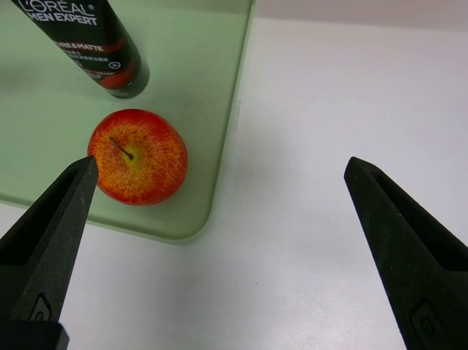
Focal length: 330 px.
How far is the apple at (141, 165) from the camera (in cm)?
25.0
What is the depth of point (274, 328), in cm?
27.1
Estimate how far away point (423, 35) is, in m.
0.280
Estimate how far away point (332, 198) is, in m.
0.276
